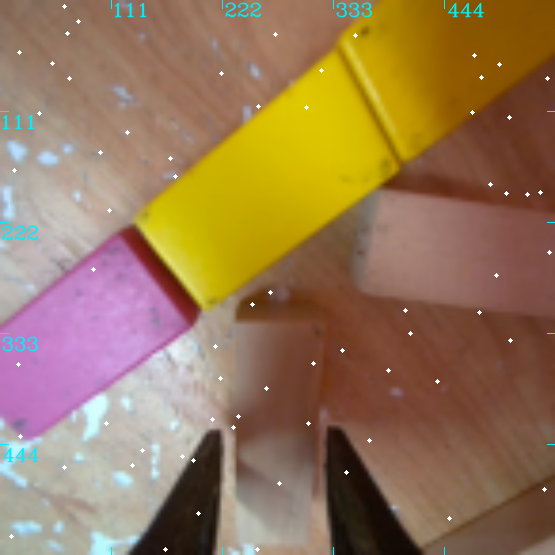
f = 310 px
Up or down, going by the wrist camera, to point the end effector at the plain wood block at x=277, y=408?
Up.
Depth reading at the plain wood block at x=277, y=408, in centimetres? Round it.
9 cm.
